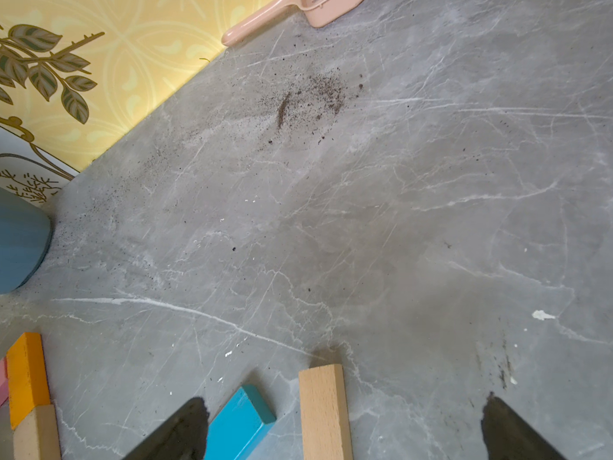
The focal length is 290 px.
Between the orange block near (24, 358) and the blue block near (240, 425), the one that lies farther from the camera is the orange block.
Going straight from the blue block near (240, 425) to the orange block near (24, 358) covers 27.1 cm.
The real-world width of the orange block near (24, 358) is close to 3.6 cm.
